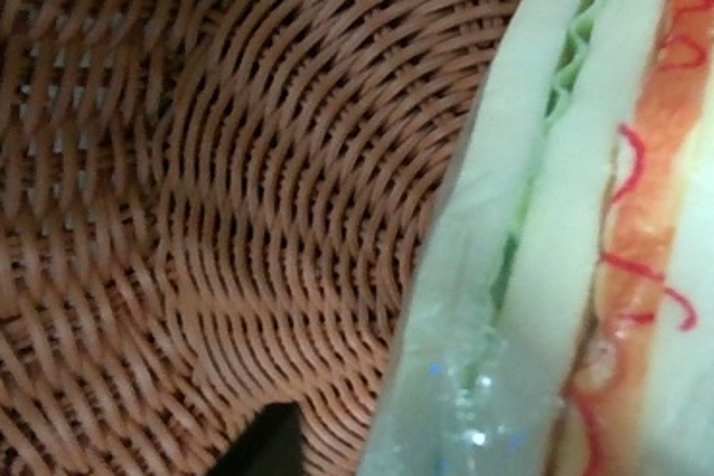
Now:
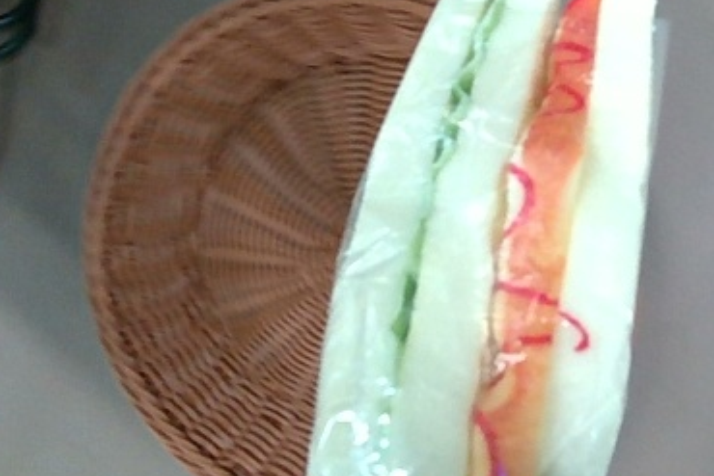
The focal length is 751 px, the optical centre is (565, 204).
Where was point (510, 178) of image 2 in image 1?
moved
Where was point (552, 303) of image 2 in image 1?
moved
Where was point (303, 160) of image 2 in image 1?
[433, 61]
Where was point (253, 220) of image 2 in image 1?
[290, 160]
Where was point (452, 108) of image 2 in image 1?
moved
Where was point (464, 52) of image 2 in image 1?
moved
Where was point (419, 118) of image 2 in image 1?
moved
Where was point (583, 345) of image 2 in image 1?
moved
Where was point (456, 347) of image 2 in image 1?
moved
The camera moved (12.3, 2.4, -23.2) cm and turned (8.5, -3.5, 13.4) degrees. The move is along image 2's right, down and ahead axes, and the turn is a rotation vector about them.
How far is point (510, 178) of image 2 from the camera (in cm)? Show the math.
Same point in image 1: it moved, so can't triangulate
Depth ≈ 13.1 cm
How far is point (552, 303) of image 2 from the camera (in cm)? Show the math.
Same point in image 1: it moved, so can't triangulate
Depth ≈ 11.9 cm
